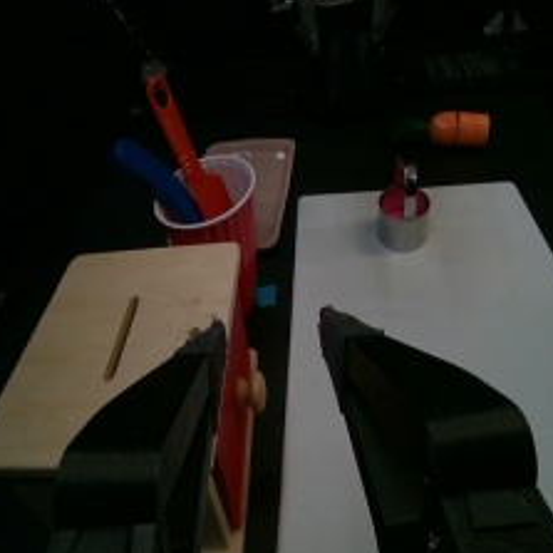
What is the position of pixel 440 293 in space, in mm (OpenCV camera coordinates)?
(177, 14, 423)

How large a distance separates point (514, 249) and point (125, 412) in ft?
1.568

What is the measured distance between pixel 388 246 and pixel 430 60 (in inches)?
18.20

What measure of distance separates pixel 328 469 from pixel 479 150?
45.1 cm

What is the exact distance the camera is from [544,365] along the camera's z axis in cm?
35.5

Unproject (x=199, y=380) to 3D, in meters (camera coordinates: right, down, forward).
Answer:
(-0.021, 0.021, 0.103)

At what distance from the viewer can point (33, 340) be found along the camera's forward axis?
29.2 centimetres

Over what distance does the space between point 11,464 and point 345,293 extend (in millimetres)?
327

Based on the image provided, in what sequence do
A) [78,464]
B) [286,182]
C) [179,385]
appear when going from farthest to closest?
1. [286,182]
2. [179,385]
3. [78,464]

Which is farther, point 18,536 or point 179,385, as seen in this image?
point 18,536

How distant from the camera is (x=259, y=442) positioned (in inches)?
13.60

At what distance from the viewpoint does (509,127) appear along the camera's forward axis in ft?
1.994

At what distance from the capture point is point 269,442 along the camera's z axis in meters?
0.345

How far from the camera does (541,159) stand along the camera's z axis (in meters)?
0.544

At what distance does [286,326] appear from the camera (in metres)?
0.425

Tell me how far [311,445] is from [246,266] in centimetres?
14.6

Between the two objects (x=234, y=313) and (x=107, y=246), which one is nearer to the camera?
(x=234, y=313)

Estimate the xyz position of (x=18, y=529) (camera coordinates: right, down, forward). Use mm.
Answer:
(-222, 163, 326)

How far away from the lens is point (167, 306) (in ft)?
0.971

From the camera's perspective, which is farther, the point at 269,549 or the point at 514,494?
the point at 269,549

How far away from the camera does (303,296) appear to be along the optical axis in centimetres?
44.7

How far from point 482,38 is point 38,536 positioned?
0.959m

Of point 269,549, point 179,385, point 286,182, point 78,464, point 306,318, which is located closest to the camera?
point 78,464
